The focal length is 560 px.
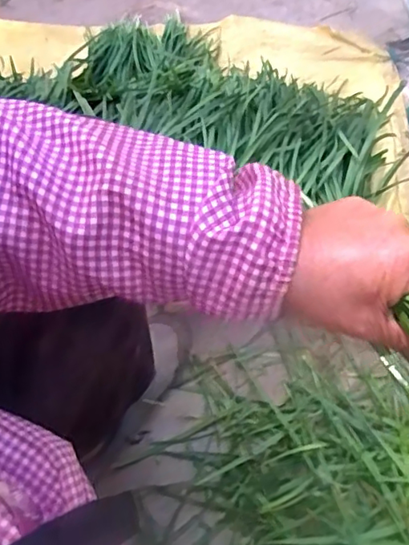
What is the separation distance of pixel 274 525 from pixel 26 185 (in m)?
0.517

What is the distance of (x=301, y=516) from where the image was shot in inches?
25.86

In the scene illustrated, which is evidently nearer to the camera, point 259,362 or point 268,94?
point 259,362

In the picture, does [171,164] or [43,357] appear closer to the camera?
[171,164]

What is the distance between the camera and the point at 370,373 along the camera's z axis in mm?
752

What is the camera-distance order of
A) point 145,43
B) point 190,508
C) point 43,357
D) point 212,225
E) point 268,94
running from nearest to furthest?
point 212,225 < point 43,357 < point 190,508 < point 268,94 < point 145,43

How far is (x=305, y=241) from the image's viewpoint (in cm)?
30.4

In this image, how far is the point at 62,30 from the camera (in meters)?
1.113

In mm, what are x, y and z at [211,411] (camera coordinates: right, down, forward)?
(8, 172, 738)

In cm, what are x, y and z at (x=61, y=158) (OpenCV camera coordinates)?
(-8.2, -6.6, 31.3)

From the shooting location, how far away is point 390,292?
0.293m

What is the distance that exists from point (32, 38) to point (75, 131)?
95.0 centimetres

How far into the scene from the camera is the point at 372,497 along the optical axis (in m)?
0.658

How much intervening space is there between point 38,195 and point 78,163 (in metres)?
0.032

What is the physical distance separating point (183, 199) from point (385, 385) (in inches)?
21.08

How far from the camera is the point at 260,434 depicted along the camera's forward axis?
717mm

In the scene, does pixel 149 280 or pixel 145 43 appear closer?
pixel 149 280

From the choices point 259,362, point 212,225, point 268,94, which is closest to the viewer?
point 212,225

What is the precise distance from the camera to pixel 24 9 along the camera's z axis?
116.8 cm

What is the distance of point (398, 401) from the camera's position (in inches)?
28.71

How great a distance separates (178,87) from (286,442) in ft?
1.713

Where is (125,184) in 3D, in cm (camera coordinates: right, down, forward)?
(-4.2, -4.7, 29.3)

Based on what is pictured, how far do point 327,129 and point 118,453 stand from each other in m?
0.536
